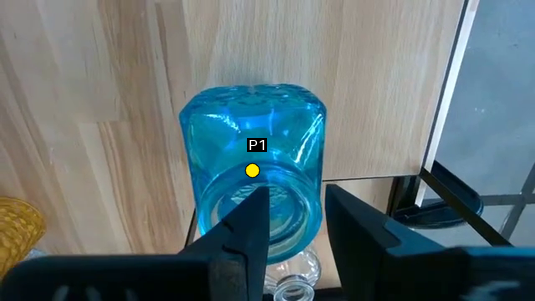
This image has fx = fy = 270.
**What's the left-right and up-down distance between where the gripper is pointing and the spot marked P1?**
Left by 0.8 inches, up by 0.2 inches.

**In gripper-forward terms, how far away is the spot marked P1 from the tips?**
0.5 inches.

